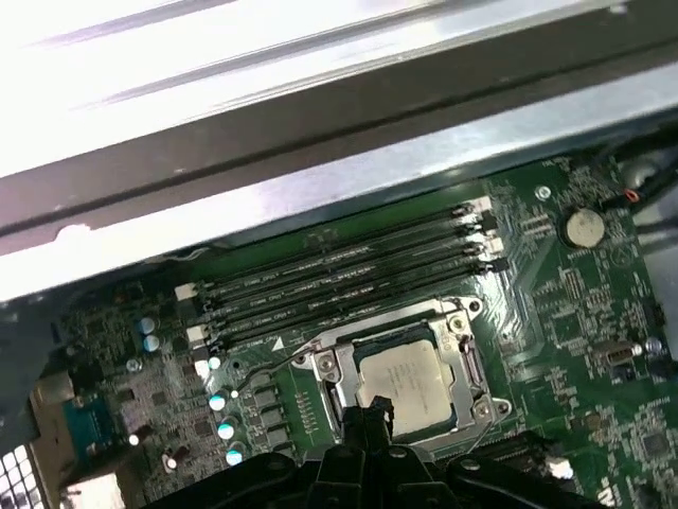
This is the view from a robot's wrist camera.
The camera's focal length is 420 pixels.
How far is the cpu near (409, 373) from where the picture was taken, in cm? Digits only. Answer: 21.1
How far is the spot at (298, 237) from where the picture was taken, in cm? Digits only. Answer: 21.6
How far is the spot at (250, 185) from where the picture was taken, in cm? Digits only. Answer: 6.6
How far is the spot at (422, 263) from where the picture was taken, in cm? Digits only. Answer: 21.7
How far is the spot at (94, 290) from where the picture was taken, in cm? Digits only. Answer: 21.3
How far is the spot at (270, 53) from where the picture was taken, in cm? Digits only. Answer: 22.8
